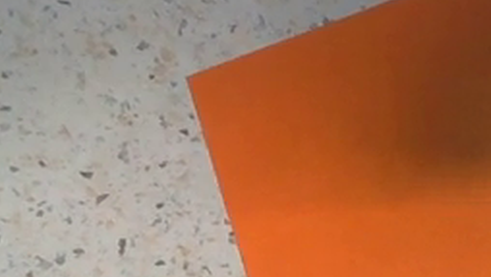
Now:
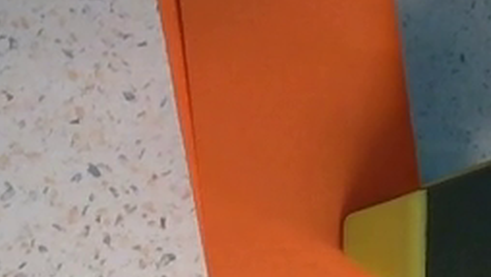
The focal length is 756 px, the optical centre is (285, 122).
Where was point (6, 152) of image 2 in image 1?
out of view
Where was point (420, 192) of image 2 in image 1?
moved
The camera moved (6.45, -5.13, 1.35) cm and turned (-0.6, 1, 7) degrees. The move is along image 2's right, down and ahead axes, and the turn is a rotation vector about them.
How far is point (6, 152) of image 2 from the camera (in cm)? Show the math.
Same point in image 1: out of view, so can't triangulate
Estimated depth ~ 21.5 cm
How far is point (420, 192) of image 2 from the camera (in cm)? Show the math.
Same point in image 1: it moved, so can't triangulate
Estimated depth ~ 23.3 cm
